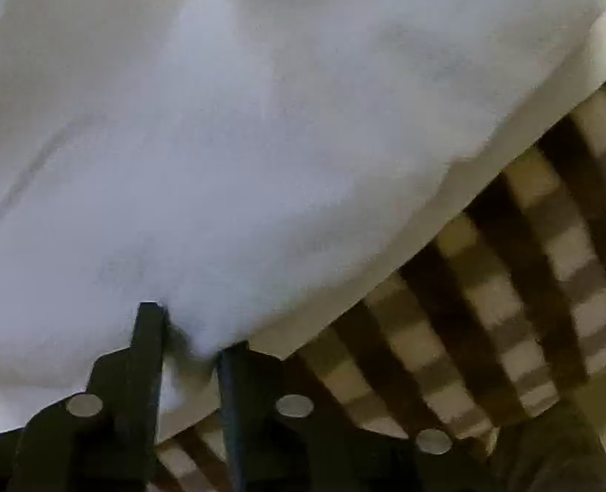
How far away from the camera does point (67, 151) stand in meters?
0.146

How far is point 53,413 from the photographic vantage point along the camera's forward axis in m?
0.072

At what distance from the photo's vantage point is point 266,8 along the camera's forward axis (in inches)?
4.61

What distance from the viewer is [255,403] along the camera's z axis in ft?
0.303

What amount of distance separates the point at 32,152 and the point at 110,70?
4.7 cm

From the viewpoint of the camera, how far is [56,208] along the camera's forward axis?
5.94 inches

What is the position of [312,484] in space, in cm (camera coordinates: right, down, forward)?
(0.4, 3.8, 6.6)

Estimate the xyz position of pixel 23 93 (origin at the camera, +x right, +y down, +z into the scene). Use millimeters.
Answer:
(-104, -58, 141)

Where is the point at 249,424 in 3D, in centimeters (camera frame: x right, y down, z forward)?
(-0.9, 3.6, 8.6)

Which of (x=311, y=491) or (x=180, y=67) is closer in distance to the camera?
(x=311, y=491)

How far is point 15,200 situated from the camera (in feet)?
0.504

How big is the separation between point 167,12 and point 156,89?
0.086 ft

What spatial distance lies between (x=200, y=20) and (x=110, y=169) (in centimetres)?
6.0

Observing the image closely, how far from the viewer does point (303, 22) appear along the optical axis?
117mm

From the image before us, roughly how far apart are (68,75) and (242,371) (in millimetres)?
119

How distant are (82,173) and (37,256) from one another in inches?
1.61

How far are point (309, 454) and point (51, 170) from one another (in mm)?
137

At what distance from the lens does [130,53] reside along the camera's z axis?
0.437ft

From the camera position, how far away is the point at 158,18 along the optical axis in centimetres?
12.8
